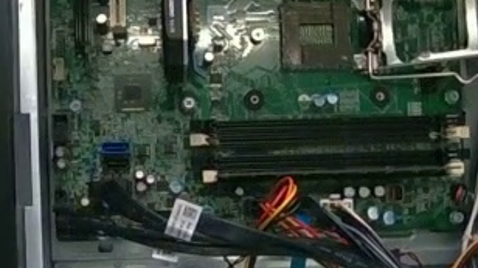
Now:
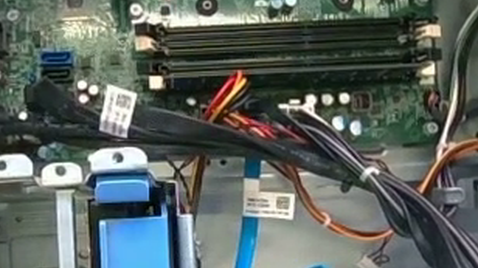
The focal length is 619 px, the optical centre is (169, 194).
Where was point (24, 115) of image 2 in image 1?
[86, 201]
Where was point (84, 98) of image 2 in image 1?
[142, 186]
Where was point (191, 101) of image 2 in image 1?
[239, 191]
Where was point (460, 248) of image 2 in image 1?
out of view
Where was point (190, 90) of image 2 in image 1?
[238, 180]
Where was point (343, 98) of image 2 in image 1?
[378, 191]
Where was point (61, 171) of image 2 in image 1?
out of view
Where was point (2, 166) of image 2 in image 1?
out of view
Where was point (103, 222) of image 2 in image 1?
out of view
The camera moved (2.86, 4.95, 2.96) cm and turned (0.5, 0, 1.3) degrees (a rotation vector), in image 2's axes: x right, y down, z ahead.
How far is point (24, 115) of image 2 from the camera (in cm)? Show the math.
Same point in image 1: (86, 201)
Lens distortion: small
Without the rotation = (86, 201) rotated by (-0.5, 0, -1.3) degrees = (86, 208)
Disparity in y = 208 - 115 = 93 px
Pixels from centre = 208 - 194 = 14 px
Depth = (focal length * move down - pixels from centre * move ahead) / disparity = (619 * 4.95 - 14 * 2.96) / 93 = (3064.05 - 41.44) / 93 = 3022.61 / 93 = 32.5 cm
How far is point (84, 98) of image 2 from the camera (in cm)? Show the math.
Same point in image 1: (142, 186)
Lens distortion: small
Without the rotation = (142, 186) rotated by (-0.5, 0, -1.3) degrees = (142, 192)
Disparity in y = 192 - 98 = 94 px
Pixels from centre = 192 - 194 = -2 px
Depth = (focal length * move down - pixels from centre * move ahead) / disparity = (619 * 4.95 - (-2) * 2.96) / 94 = (3064.05 - (-5.92)) / 94 = 3069.97 / 94 = 32.7 cm
